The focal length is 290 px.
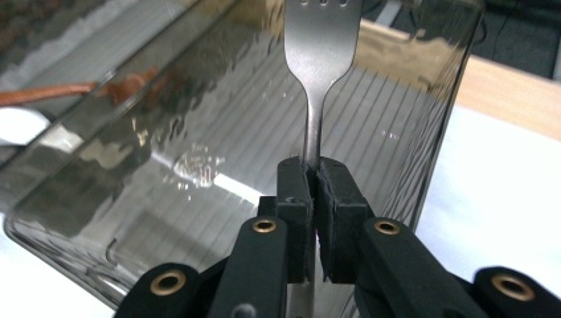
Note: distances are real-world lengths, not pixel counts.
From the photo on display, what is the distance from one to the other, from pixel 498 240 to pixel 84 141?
0.265m

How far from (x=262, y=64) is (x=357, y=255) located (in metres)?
0.231

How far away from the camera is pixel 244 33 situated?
22.7cm

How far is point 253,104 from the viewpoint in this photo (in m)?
0.247

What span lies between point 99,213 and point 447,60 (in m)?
0.283

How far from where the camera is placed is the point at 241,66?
0.243 m

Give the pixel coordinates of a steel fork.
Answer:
(319, 60)

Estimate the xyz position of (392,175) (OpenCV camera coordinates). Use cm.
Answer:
(8.3, 1.2, 21.4)

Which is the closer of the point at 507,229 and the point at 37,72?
the point at 507,229

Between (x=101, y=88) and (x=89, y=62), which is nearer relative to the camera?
(x=101, y=88)

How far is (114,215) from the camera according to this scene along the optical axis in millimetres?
199

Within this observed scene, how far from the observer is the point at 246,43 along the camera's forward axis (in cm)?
23.5

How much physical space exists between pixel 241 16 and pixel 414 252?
8.14 inches

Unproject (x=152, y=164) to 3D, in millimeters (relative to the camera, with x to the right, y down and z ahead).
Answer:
(-91, 4, 206)

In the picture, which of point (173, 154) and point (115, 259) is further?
point (173, 154)

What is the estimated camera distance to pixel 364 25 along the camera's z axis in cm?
24.8

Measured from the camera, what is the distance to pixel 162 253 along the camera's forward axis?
18.8 cm

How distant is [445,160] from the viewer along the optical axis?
0.716 feet
